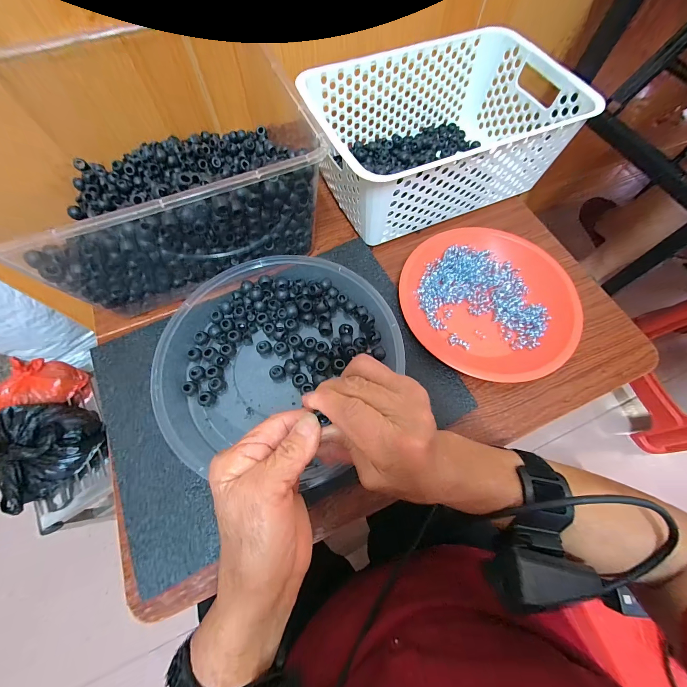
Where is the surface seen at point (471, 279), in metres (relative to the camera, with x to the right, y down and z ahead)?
(0.154, -0.077, 0.359)

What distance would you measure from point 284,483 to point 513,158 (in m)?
0.415

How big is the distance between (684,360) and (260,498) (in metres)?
1.356

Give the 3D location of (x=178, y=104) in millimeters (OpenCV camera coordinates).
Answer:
(-233, -339, 424)

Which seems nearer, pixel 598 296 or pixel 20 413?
pixel 598 296

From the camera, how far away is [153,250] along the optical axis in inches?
10.94

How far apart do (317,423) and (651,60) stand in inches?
31.55

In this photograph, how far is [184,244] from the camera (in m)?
0.290

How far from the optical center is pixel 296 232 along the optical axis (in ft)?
1.121

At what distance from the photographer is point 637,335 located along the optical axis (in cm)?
34.4

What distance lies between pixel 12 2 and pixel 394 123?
1.426 feet

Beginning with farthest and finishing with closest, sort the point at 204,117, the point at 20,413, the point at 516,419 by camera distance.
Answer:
1. the point at 20,413
2. the point at 204,117
3. the point at 516,419

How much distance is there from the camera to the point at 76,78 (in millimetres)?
363

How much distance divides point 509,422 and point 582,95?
1.265ft

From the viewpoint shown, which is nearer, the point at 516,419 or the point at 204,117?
the point at 516,419

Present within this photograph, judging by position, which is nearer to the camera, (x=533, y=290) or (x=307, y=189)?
(x=307, y=189)

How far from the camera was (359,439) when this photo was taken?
178mm

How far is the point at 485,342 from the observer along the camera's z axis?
34.0cm

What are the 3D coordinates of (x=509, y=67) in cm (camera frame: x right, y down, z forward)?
(22.6, -37.7, 40.8)

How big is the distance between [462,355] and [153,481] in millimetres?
330

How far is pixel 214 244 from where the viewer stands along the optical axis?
1.000ft

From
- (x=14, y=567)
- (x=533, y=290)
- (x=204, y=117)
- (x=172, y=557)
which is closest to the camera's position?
(x=172, y=557)

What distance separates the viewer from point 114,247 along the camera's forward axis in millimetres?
259
